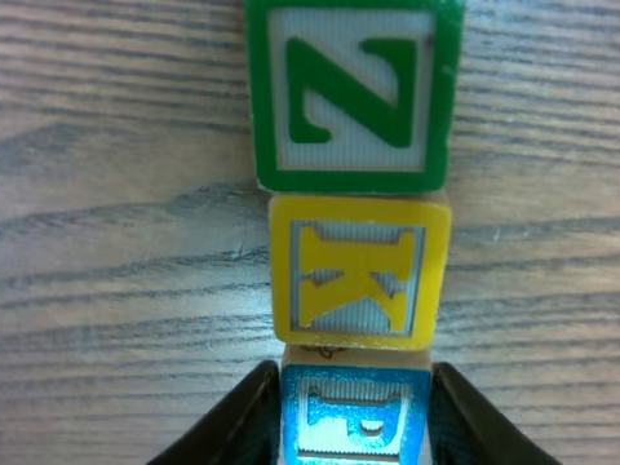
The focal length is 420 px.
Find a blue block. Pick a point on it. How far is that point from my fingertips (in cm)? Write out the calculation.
Where the fingertips would meet: at (351, 385), depth ~ 9.5 cm
Blue block: at (357, 416), depth ~ 8.7 cm
Forward = object depth - fingertip depth = 8.7 - 9.5 = -0.8 cm
Right of the fingertips ~ 0.1 cm
Down from the fingertips ~ 0.4 cm
Total distance = sqrt(forward**2 + right**2 + down**2) = sqrt((-0.8)**2 + 0.1**2 + 0.4**2) = 0.9 cm
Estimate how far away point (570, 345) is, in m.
0.115
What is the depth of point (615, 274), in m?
0.107
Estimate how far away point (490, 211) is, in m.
0.100
